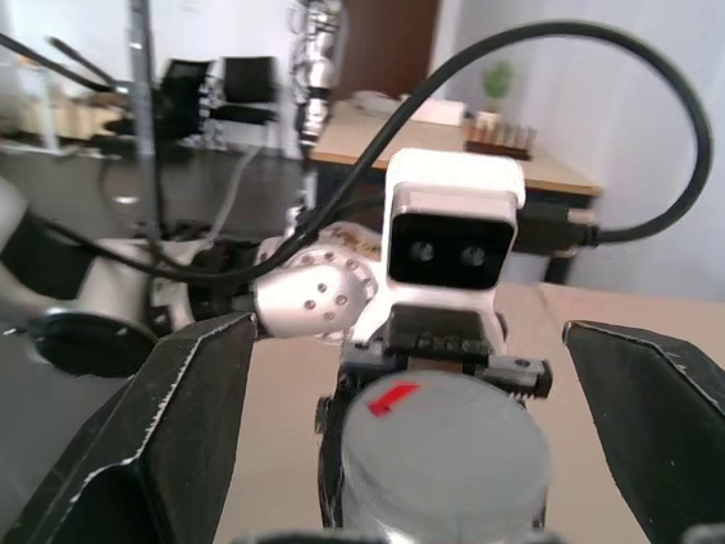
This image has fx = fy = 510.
[request] Of pixel (387, 268) and pixel (692, 435), which sits deeper in the scene?
[reply] pixel (387, 268)
[request] Guess how far pixel (150, 539) is from the lens.
[reply] 62 mm
[request] Pixel (370, 320) and pixel (351, 286): how much farther off is the second one?
[reply] 60 mm
[request] please estimate depth for pixel (596, 366)
[reply] 93 mm
[request] Estimate the distance that separates pixel (596, 366) and pixel (137, 275).
[reply] 251 mm
[request] Say the depth of pixel (137, 275).
[reply] 279 mm
